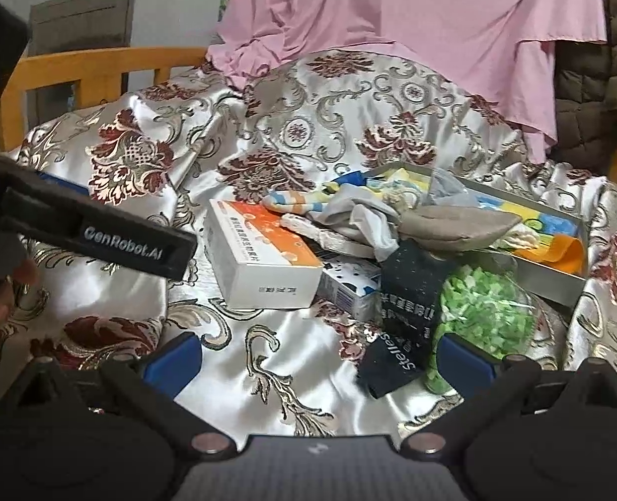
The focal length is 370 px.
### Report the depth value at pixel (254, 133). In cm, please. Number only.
67.7

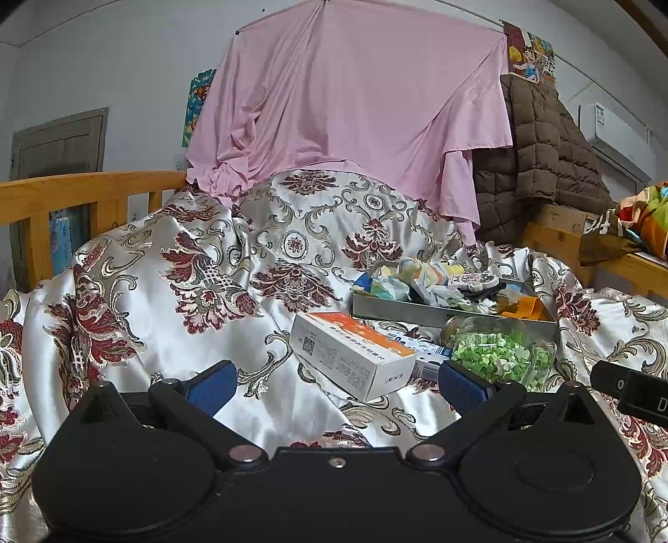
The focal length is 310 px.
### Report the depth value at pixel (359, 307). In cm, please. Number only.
50.5

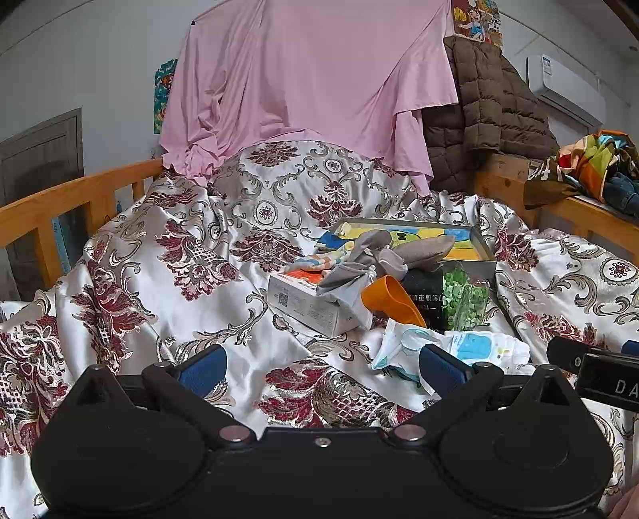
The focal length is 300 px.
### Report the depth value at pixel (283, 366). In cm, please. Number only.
28.6

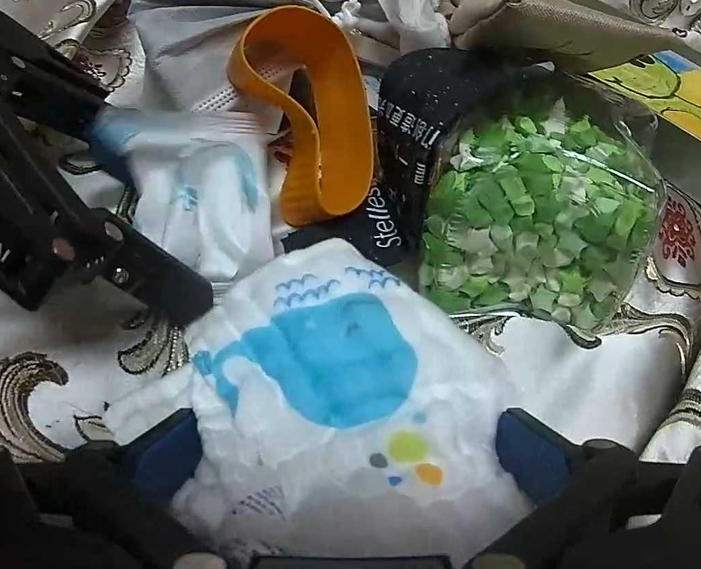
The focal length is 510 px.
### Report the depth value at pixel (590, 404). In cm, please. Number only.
16.2

